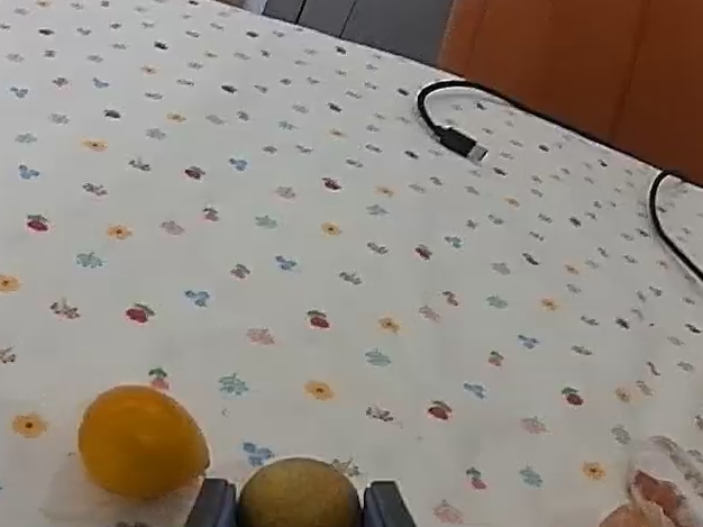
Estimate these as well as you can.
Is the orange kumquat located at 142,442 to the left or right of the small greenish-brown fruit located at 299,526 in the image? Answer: Left.
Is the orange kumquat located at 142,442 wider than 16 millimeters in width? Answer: Yes.
